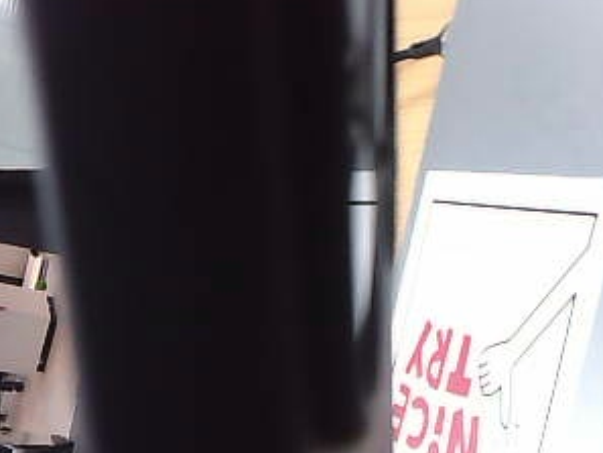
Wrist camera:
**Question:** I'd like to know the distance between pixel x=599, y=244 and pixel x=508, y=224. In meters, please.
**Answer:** The direct distance between pixel x=599, y=244 and pixel x=508, y=224 works out to 0.037 meters.

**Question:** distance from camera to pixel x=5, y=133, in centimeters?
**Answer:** In camera coordinates, pixel x=5, y=133 has a depth of 410.8 centimeters.

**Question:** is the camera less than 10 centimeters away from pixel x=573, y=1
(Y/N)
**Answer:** N

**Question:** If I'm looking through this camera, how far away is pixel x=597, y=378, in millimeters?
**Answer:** Relative to the camera, pixel x=597, y=378 sits at a depth of 185 millimeters.

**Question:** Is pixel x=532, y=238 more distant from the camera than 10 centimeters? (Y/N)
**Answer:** Y

